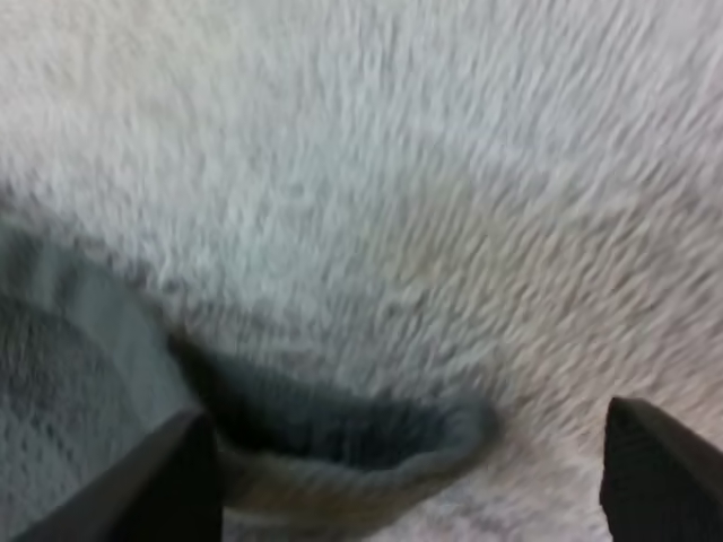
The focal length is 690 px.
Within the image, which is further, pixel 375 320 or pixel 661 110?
pixel 375 320

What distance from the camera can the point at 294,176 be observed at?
0.473 feet

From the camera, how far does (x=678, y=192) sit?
11.8 cm

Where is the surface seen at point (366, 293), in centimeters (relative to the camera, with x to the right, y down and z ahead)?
(-0.1, 0.2, 14.4)

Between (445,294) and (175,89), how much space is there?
0.073m

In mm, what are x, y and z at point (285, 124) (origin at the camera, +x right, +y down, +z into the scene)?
(-17, -32, 142)

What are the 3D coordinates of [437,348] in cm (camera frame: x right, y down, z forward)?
(1.4, 1.4, 14.1)

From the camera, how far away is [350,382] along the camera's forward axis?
0.493ft

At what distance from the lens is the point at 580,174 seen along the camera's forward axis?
123 mm

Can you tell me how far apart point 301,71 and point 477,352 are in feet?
0.218

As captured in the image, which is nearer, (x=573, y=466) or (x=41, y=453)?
(x=573, y=466)

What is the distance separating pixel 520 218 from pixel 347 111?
0.132 ft

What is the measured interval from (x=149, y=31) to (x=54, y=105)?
0.033 m

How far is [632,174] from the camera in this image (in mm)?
120

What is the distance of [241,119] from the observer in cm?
14.6

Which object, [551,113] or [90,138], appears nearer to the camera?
[551,113]

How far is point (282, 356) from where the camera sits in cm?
15.6

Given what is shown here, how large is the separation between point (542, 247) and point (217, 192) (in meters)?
0.071

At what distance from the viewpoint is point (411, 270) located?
13.9cm

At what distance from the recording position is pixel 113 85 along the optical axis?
0.156 m

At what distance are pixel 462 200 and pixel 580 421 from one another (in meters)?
0.048
